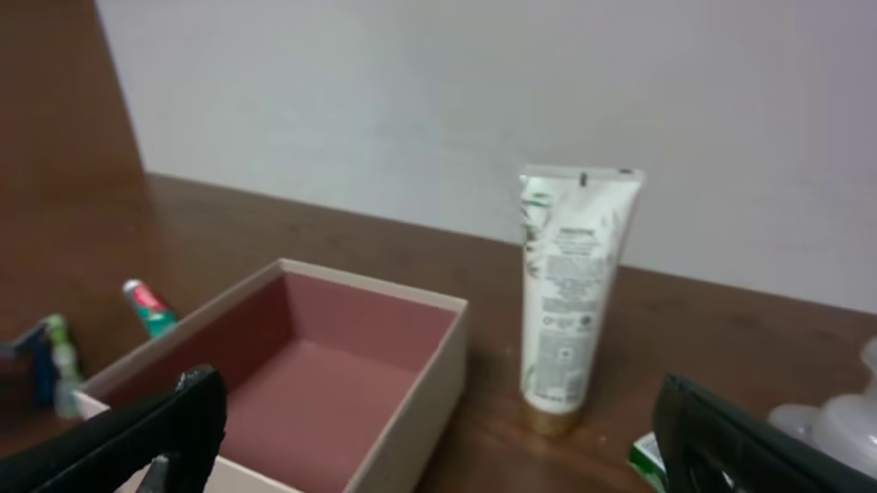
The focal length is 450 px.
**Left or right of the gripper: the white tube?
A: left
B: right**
B

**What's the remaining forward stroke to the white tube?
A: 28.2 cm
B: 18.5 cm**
B

